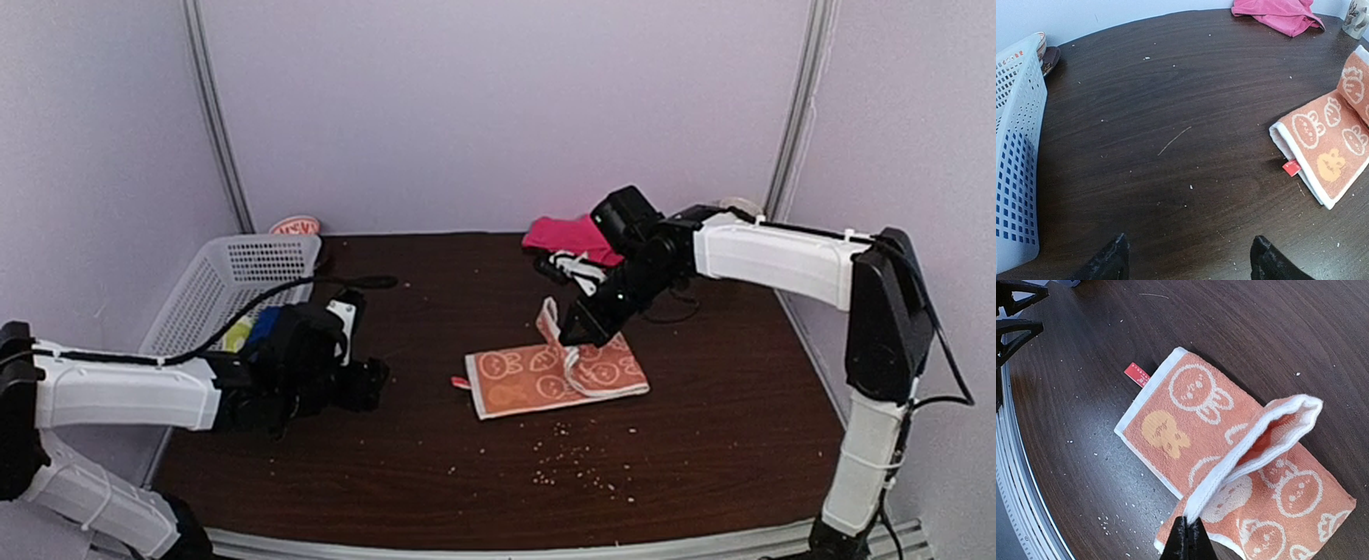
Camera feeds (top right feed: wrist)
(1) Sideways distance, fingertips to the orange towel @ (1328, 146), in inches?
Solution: That's 7.5 inches right.
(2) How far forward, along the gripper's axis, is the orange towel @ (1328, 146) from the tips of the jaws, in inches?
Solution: Approx. 5.5 inches.
